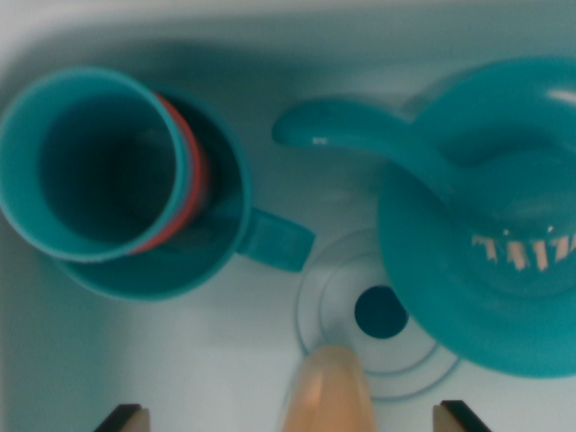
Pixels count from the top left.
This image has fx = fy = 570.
Operator: Can you estimate how far point column 573, row 343 is from point column 509, row 46 (centimeters)?
Robot: roughly 9.3 cm
Operator: Give me the range from the camera to point column 503, row 412. [centimeters]
Robot: Around 19.1 cm.
Operator: What's the length of the vector from point column 252, row 277 to point column 362, row 186 (centimeters)?
Robot: Just about 4.9 cm.
